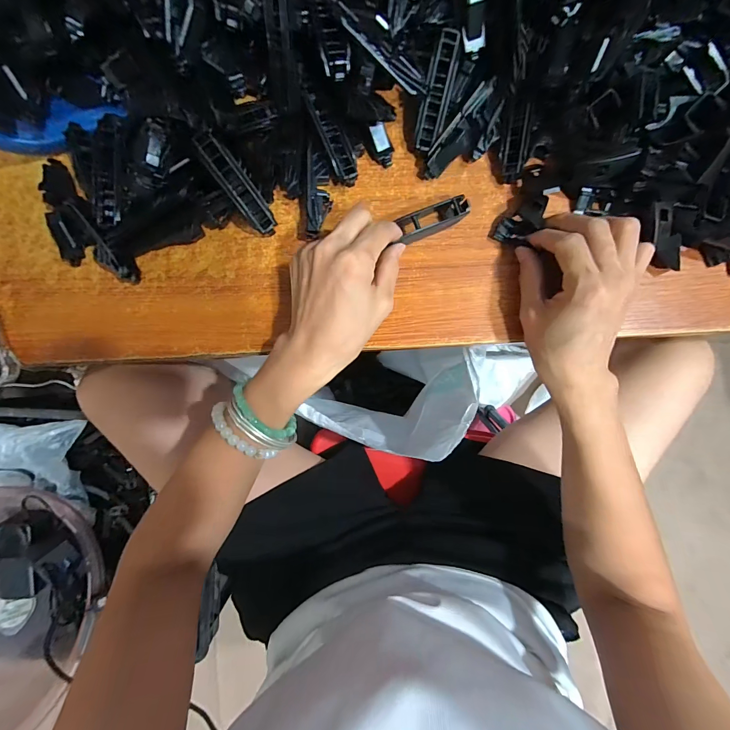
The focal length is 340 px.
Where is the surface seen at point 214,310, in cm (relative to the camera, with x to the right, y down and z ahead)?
(-12.3, -4.5, 27.5)

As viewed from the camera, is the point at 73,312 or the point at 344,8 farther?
the point at 73,312

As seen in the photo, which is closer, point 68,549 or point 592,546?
point 592,546

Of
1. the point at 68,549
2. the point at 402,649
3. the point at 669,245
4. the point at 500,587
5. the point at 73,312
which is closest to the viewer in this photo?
the point at 402,649

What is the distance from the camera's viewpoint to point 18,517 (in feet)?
1.840

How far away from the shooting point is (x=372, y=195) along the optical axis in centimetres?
27.3

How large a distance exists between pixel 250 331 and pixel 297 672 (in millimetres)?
231

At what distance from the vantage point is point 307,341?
9.03 inches

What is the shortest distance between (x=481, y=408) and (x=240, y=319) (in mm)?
626

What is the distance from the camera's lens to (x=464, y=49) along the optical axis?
0.243 m

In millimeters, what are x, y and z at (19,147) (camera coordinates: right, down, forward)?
(-257, -162, 250)

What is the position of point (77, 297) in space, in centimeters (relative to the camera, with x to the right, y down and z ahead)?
(-23.6, -5.6, 27.6)

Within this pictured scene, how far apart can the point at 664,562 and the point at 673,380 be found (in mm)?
204

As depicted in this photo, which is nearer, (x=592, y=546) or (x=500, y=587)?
(x=592, y=546)

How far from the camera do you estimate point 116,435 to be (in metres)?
0.310

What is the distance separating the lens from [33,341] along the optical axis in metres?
0.275

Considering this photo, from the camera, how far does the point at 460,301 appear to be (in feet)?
0.895

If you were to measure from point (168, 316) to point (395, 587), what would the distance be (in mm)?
285

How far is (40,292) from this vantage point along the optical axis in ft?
0.905

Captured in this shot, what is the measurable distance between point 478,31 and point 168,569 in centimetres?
42.5

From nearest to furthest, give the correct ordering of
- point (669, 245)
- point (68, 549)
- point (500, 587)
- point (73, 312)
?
point (669, 245)
point (73, 312)
point (500, 587)
point (68, 549)

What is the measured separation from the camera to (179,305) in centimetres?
27.5
